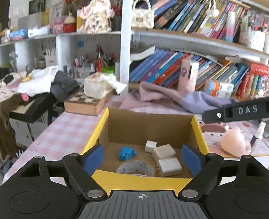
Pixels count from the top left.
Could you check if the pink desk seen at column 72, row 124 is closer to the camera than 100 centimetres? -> yes
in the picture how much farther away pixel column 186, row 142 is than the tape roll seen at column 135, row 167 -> 8 centimetres
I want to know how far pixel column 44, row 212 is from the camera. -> 4 centimetres
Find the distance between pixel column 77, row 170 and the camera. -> 8 centimetres
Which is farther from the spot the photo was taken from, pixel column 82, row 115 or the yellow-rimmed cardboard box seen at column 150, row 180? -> pixel column 82, row 115
